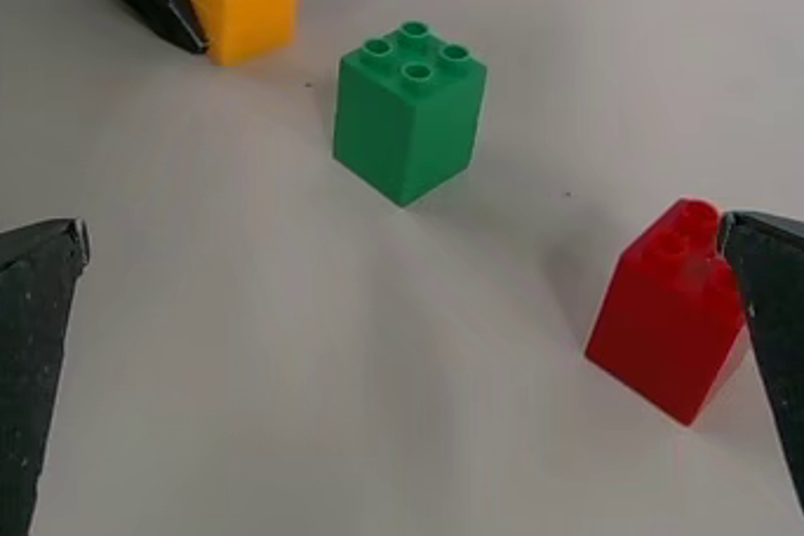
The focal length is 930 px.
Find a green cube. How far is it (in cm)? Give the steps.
Position in the image: (407, 85)
Opposite edges: (392, 197), (421, 23)
Size in the image = sqrt((421 - 392)^2 + (197 - 23)^2) = 176 px
Physical size: about 5.2 cm
Distance from the camera = focal length * physical size / size in the image = 930 * 5.2 / 176 = 27.5 cm
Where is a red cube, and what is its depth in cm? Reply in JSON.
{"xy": [668, 337], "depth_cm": 21.2}
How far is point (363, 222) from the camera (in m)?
0.273
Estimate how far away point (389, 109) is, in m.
0.258
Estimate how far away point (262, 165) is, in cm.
29.1
